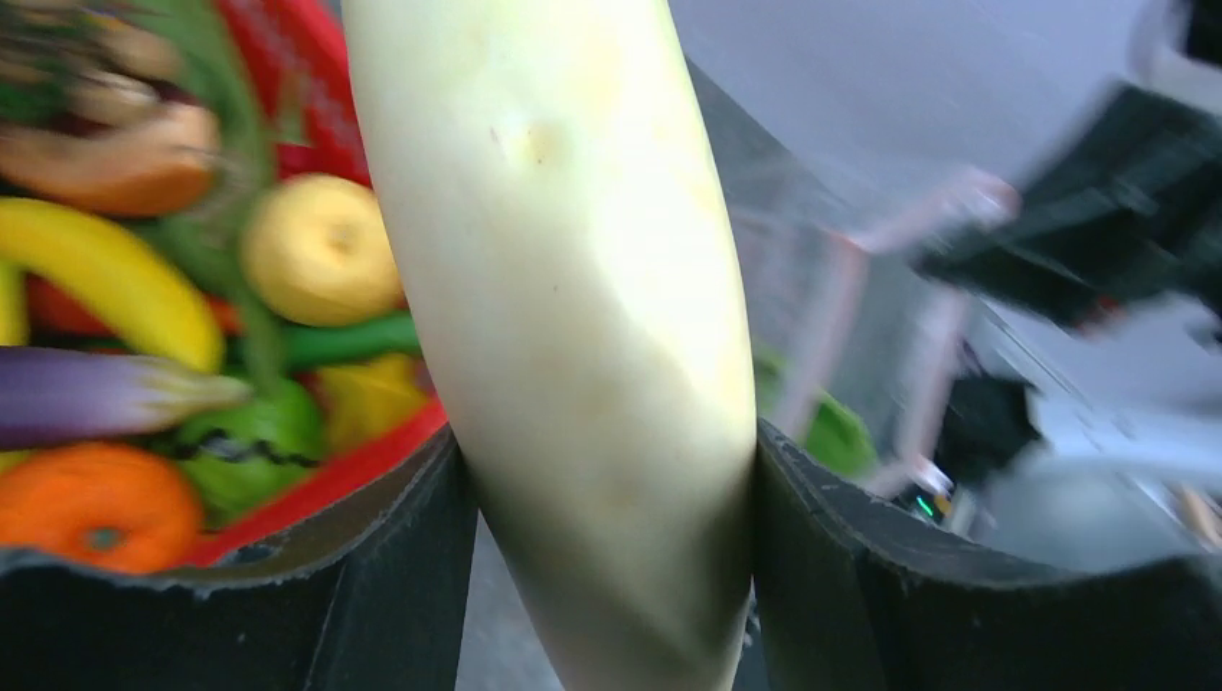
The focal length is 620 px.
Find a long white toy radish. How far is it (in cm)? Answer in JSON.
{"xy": [532, 125], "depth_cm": 9.9}
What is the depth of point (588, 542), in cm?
11.2
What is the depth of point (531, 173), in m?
0.099
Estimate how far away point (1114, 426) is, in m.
0.483
